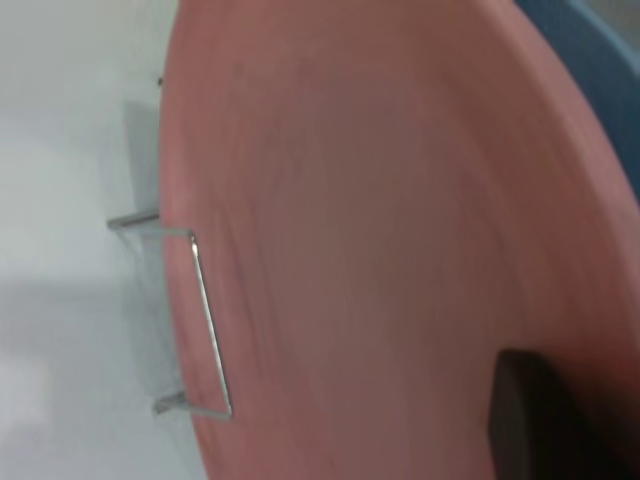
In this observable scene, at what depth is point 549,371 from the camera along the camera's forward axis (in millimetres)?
113

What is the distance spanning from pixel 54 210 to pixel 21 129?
37 millimetres

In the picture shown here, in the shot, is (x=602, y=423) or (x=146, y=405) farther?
(x=146, y=405)

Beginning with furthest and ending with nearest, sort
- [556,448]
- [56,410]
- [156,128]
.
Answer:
[156,128]
[56,410]
[556,448]

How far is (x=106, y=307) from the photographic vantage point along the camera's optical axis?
0.901 ft

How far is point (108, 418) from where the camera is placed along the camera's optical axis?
271 mm

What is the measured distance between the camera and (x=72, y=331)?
267mm

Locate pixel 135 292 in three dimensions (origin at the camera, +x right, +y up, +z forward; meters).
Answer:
(-0.082, -0.022, 0.281)

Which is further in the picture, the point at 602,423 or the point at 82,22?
the point at 82,22

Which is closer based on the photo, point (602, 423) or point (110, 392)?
point (602, 423)

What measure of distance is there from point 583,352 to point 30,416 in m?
0.229

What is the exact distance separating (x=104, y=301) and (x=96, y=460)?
69 mm

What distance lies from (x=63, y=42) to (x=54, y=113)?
3.4 centimetres

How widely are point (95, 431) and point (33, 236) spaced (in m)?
0.089

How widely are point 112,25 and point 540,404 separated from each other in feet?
0.863

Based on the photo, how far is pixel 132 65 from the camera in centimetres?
29.1

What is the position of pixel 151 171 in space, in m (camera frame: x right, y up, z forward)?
(-0.077, 0.035, 0.290)

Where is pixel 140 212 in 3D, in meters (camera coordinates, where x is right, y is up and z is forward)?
(-0.081, 0.015, 0.285)

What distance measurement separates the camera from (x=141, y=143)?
0.949 ft

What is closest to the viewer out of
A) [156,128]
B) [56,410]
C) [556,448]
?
[556,448]

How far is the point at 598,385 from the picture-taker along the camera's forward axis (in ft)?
0.348

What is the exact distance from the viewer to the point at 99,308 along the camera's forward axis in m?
0.273

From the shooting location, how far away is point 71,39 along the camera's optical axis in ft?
0.916
